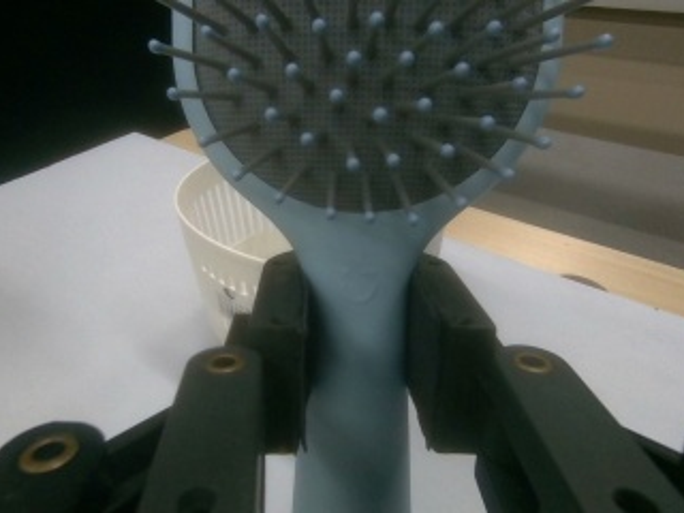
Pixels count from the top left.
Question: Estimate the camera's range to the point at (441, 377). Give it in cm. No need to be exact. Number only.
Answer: 8

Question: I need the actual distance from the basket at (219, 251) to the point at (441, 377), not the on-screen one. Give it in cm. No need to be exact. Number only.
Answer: 17

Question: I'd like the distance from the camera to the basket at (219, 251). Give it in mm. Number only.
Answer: 231

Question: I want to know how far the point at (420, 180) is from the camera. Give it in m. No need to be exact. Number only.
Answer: 0.08

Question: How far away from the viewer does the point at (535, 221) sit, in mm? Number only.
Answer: 1771

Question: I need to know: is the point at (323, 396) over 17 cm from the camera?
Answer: no

